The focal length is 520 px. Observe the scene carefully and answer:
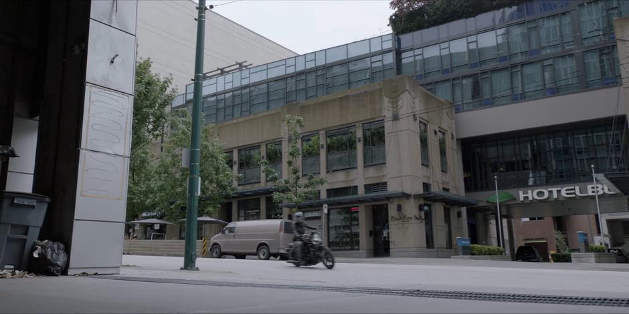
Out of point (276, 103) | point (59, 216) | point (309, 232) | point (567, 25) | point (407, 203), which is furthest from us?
point (276, 103)

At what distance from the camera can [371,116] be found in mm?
33094

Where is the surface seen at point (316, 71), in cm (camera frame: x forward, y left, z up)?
(4372, -20, 712)

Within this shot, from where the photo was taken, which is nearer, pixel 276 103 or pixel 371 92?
pixel 371 92

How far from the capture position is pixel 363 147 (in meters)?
33.2

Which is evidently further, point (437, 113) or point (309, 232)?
point (437, 113)

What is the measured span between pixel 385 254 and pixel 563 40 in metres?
19.6

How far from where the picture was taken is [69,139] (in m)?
10.5

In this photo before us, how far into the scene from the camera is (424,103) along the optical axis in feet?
112

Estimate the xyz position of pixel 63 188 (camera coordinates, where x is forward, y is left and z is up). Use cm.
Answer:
(1030, 495, -61)

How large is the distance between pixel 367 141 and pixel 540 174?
549 inches

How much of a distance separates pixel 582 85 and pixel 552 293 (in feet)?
109

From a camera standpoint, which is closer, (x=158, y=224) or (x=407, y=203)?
(x=407, y=203)

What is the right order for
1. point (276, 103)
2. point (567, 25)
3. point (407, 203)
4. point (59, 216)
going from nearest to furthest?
1. point (59, 216)
2. point (407, 203)
3. point (567, 25)
4. point (276, 103)

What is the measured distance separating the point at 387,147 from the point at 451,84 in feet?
36.3

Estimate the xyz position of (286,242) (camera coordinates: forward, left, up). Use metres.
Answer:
(24.83, 1.35, -4.05)

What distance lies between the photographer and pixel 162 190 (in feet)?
114

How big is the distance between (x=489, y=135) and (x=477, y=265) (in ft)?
72.6

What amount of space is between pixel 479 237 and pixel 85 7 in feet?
118

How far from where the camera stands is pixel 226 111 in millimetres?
47938

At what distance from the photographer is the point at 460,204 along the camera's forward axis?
36312 mm

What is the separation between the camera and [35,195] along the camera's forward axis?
9.59m

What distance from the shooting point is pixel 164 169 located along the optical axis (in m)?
34.9
